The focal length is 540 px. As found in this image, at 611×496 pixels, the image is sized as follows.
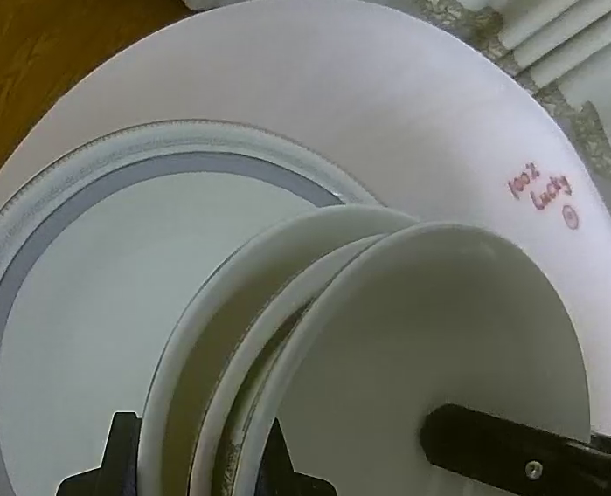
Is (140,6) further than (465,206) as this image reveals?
Yes

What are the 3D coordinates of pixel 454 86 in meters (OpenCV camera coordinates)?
(0.130, -0.136, 0.449)

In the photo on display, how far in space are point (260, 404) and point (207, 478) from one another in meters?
0.02

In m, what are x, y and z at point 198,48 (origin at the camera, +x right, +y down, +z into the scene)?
(-0.060, -0.123, 0.323)

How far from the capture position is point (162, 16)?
3.760 ft

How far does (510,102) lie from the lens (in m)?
0.48

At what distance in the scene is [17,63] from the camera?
958 mm

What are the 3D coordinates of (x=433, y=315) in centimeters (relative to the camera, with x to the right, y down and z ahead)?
(3.9, 1.9, 16.5)

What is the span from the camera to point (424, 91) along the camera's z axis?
424mm

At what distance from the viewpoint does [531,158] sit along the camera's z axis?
1.559 feet

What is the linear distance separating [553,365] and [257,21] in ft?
0.95

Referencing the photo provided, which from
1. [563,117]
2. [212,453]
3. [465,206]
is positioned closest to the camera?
[212,453]

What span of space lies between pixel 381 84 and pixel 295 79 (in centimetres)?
7.8

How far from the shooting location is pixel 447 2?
97.3 cm

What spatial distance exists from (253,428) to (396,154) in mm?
309

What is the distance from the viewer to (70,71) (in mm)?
1007

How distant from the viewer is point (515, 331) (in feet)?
0.56

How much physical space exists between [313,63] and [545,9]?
28.60 inches

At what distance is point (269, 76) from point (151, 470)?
0.943 feet

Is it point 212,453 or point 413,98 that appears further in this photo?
point 413,98

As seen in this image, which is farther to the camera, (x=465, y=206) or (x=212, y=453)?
(x=465, y=206)

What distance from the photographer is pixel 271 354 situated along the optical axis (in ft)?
0.36

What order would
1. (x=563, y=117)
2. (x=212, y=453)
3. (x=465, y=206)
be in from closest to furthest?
1. (x=212, y=453)
2. (x=465, y=206)
3. (x=563, y=117)
